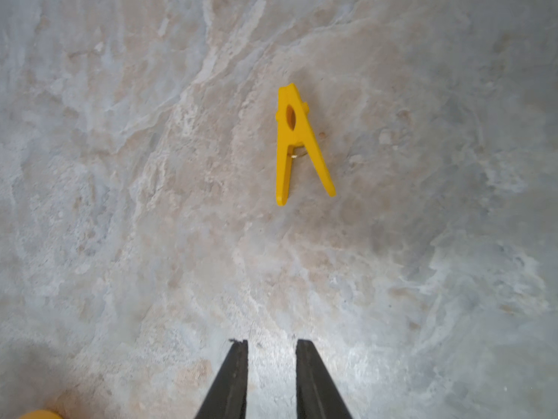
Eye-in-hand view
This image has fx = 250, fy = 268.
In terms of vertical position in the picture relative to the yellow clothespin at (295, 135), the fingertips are further down.
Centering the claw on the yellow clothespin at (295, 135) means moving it 11 mm right and 62 mm up.
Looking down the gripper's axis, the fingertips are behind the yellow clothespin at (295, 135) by 64 mm.
